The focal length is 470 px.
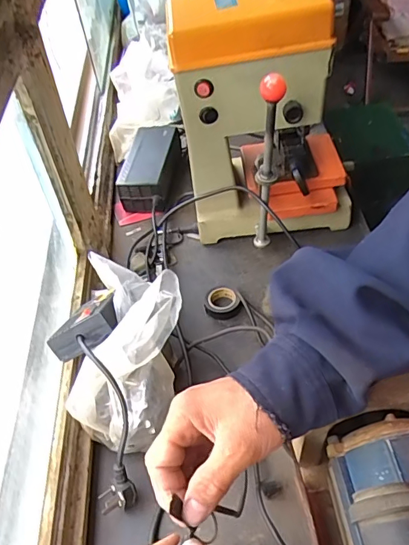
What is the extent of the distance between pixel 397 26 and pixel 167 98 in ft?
3.794

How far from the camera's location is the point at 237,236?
668 millimetres

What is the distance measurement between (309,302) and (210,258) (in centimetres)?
34.6

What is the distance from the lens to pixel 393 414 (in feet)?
1.076

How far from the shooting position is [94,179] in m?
0.710

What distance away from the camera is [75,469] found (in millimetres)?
451

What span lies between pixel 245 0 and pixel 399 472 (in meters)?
0.440

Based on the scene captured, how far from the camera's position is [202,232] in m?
0.664

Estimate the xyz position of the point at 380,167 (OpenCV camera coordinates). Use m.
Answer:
(0.488, -0.287, 1.292)

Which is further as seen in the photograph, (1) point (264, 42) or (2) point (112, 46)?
(2) point (112, 46)

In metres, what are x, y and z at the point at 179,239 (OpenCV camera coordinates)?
(-0.036, -0.047, 0.691)

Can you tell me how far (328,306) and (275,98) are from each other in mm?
233

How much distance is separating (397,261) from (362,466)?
14.4 cm

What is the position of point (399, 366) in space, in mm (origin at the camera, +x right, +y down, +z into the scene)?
(131, 63, 303)

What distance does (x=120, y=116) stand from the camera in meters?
0.764

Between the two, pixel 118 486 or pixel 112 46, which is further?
pixel 112 46

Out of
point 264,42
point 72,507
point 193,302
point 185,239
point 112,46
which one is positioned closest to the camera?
point 72,507

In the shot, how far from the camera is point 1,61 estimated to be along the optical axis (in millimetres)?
381

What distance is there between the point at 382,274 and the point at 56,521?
34.3cm

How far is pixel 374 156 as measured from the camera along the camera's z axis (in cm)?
127.2

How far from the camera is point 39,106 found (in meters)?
0.473

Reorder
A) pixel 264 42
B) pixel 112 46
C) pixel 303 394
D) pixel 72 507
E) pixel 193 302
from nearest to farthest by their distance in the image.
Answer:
pixel 303 394 → pixel 72 507 → pixel 264 42 → pixel 193 302 → pixel 112 46

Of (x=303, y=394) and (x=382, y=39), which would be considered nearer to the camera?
(x=303, y=394)
